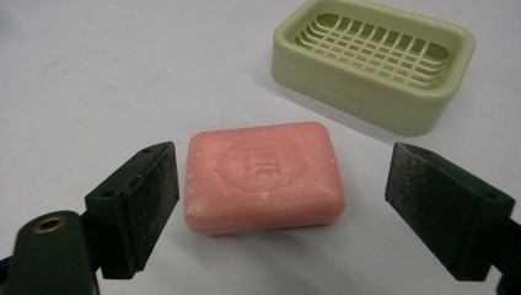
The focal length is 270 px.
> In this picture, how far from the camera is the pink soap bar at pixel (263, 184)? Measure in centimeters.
12.4 cm, roughly.
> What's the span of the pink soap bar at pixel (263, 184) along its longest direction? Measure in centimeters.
That's around 7.4 cm.
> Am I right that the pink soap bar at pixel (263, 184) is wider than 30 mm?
yes
